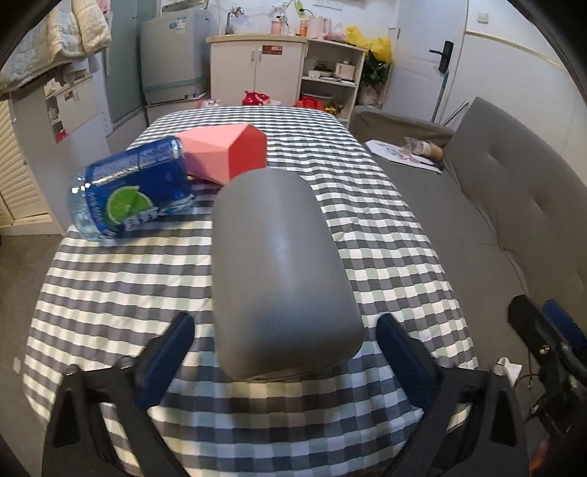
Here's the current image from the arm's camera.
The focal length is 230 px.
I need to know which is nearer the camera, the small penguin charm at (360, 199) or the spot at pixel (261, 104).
I can't tell, because I don't see any small penguin charm.
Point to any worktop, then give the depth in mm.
(385, 235), 197 mm
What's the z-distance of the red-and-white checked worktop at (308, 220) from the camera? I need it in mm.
This image doesn't seem to have a red-and-white checked worktop in it.
